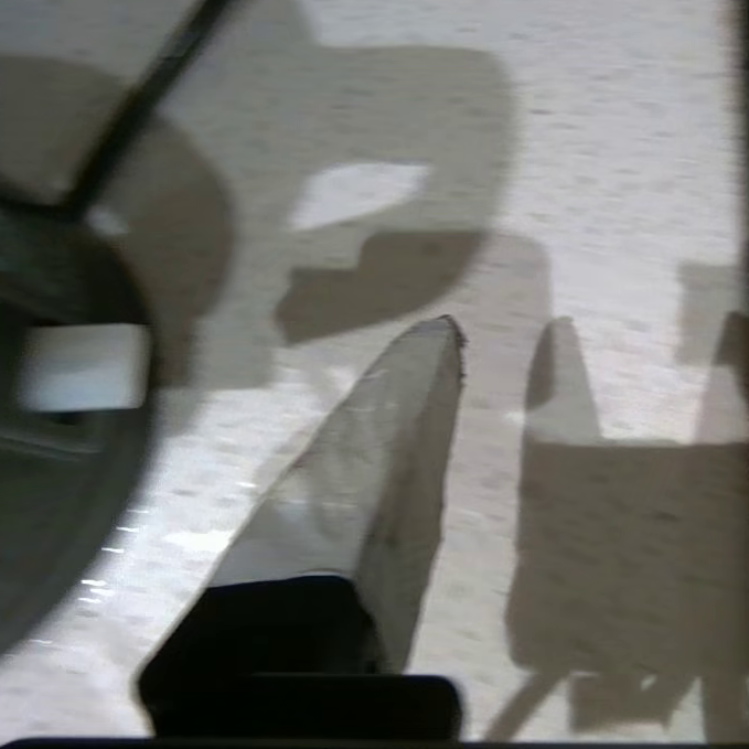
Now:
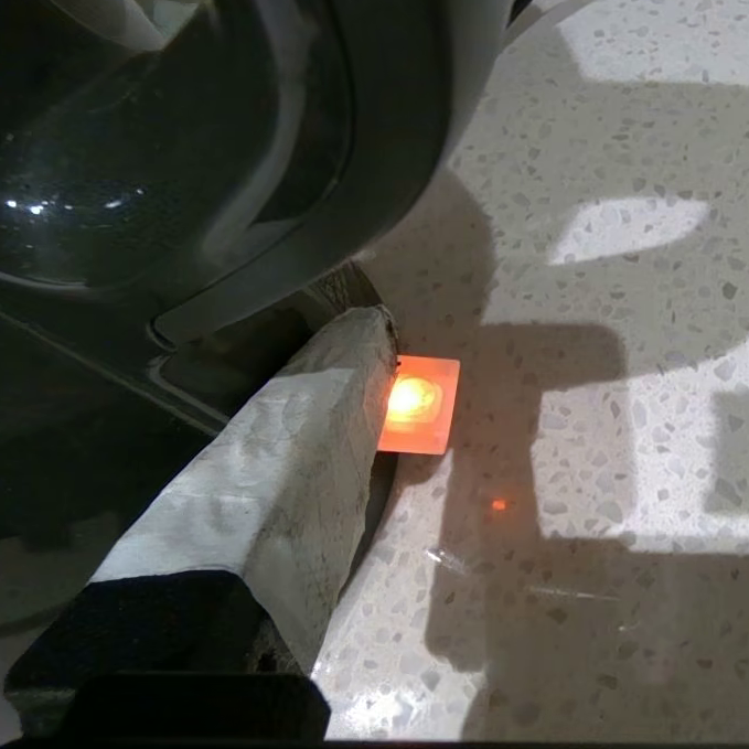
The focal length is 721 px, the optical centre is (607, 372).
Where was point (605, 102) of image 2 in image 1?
[326, 71]
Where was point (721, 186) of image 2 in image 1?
[432, 152]
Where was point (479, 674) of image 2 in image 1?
hidden
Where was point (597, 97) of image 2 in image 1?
[320, 66]
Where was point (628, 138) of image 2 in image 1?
[348, 107]
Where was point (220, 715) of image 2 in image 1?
on the gripper
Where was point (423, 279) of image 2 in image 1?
[164, 255]
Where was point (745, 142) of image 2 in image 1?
[453, 107]
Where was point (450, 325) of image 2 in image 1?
[191, 297]
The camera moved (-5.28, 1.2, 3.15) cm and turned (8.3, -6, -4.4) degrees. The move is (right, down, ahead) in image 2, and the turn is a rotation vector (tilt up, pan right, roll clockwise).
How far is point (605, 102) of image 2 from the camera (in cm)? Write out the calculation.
Match in image 1: (326, 71)
Lens distortion: small
Corrected for the turn = (326, 71) rotated by (-8.3, 6, 4.4) degrees = (439, 179)
Parallax in x = 439 − 605 = -166 px
Pixels from centre = 439 − 607 = -168 px
Depth = (focal length × move right − pixels from centre × move ahead) / parallax = (721 × (-5.28) − (-168) × 3.15) / (-166) = (-3806.88 − (-529.2)) / (-166) = -3277.68 / (-166) = 19.7 cm
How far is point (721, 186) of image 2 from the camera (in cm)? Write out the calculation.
Match in image 1: (432, 152)
Lens distortion: small
Corrected for the turn = (432, 152) rotated by (-8.3, 6, 4.4) degrees = (527, 256)
Parallax in x = 527 − 721 = -194 px
Pixels from centre = 527 − 607 = -80 px
Depth = (focal length × move right − pixels from centre × move ahead) / parallax = (721 × (-5.28) − (-80) × 3.15) / (-194) = (-3806.88 − (-252)) / (-194) = -3554.88 / (-194) = 18.3 cm
